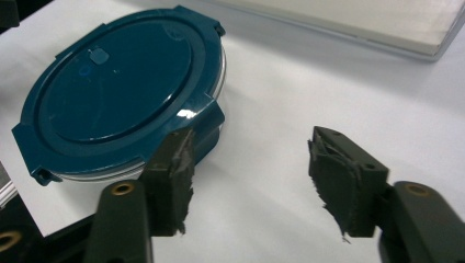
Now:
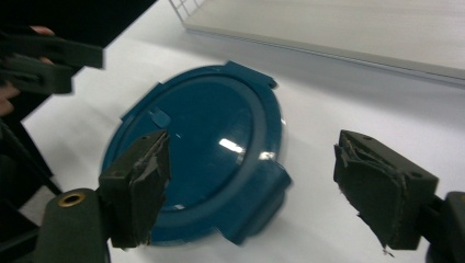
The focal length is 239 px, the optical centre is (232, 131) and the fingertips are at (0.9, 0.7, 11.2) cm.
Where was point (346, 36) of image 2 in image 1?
[301, 1]
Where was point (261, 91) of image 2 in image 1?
[206, 33]
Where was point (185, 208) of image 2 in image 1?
[113, 139]
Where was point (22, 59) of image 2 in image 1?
out of view
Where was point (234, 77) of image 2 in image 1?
[181, 20]
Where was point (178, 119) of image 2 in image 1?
[116, 57]
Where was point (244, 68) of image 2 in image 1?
[193, 13]
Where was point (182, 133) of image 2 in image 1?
[119, 69]
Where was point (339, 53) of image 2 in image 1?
[293, 16]
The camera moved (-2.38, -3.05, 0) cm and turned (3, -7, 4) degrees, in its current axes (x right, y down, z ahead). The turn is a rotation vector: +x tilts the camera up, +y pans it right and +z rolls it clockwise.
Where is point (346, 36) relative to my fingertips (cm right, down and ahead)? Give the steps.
In image 1: (301, 1)
Lens distortion: small
With the camera's turn undone = (301, 1) rotated by (-3, 7, -4) degrees = (322, 6)
Shift in y = 6 − 36 = -30 px
Pixels from centre = 6 − 131 = -125 px
Depth = (focal length × move down − pixels from centre × move ahead) ÷ shift = (239 × (-3.05) − (-125) × 0) ÷ (-30) = (-728.95 − 0) ÷ (-30) = -728.95 ÷ (-30) = 24.3 cm
Right of the camera = (x − centre x) × depth ÷ focal length = (346 − 232) × 24.3 ÷ 239 = 11.6 cm
Down from the camera = (y − centre y) × depth ÷ focal length = (36 − 131) × 24.3 ÷ 239 = -9.7 cm
Offset = (right, down, depth) − fingertips = (11.6, -9.7, 24.3) − (0.9, 0.7, 11.2) = (10.7, -10.4, 13.1) cm
Between the fingers? no
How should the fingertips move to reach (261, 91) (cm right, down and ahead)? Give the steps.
In image 1: (206, 33)
Lens distortion: small
With the camera's turn undone = (206, 33) rotated by (-3, 7, -4) degrees = (229, 49)
Shift in y = 49 − 91 = -42 px
Pixels from centre = 49 − 131 = -82 px
Depth = (focal length × move down − pixels from centre × move ahead) ÷ shift = (239 × (-3.05) − (-82) × 0) ÷ (-42) = (-728.95 − 0) ÷ (-42) = -728.95 ÷ (-42) = 17.4 cm
Right of the camera = (x − centre x) × depth ÷ focal length = (261 − 232) × 17.4 ÷ 239 = 2.1 cm
Down from the camera = (y − centre y) × depth ÷ focal length = (91 − 131) × 17.4 ÷ 239 = -2.9 cm
Offset = (right, down, depth) − fingertips = (2.1, -2.9, 17.4) − (0.9, 0.7, 11.2) = (1.2, -3.6, 6.2) cm
Between the fingers? no
